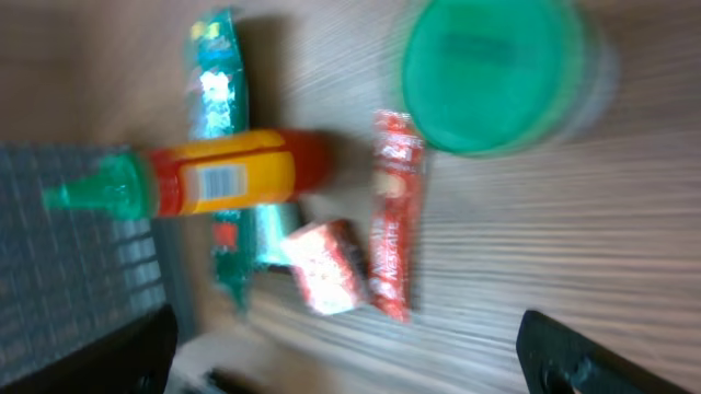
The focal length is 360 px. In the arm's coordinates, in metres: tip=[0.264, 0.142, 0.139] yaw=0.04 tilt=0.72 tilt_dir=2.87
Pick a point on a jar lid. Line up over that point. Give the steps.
Jar lid: pixel (494, 71)
Spot straight below the gripper: (514, 210)
Gap right in the picture ~ 0.009 m (as if seen from straight overhead; perspective puts the point's pixel left of the landing spot)
Gap up in the picture ~ 0.070 m
Picture right, in the arm's axes = (cos(yaw), sin(yaw)) = (cos(0.04), sin(0.04)) = (0.999, 0.040)
Picture up, in the arm's axes = (-sin(yaw), cos(yaw)) = (-0.040, 0.999)
Move = gap right * picture right + gap up * picture up = 0.009 * (0.999, 0.040) + 0.070 * (-0.040, 0.999) = (0.006, 0.070) m
New position = tip + move = (0.264, 0.142) + (0.006, 0.070) = (0.270, 0.212) m
Length of the move = sqrt(0.006**2 + 0.070**2) = 0.070 m
Lined up to begin with (within 0.02 m)? 0.070 >= 0.02, so no
